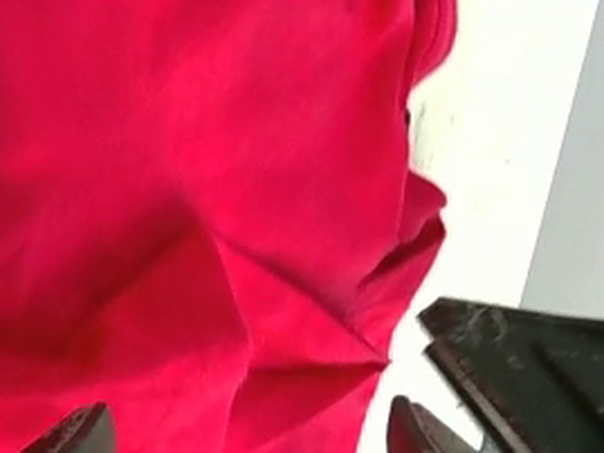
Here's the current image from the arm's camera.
Is the spot at (286, 218) in excess of 6 inches from the lens? Write 1 for yes and 0 for no. Answer: 1
Is the spot at (501, 43) in excess of 30 inches from the lens? Write 1 for yes and 0 for no. Answer: 0
Is the spot at (257, 63) in excess of 20 inches from the lens? Write 1 for yes and 0 for no. Answer: 0
Is the spot at (468, 86) in excess of 20 inches from the lens? Write 1 for yes and 0 for no. Answer: 0
Is the spot at (373, 364) in excess of 20 inches from the lens? Write 1 for yes and 0 for no. Answer: 0
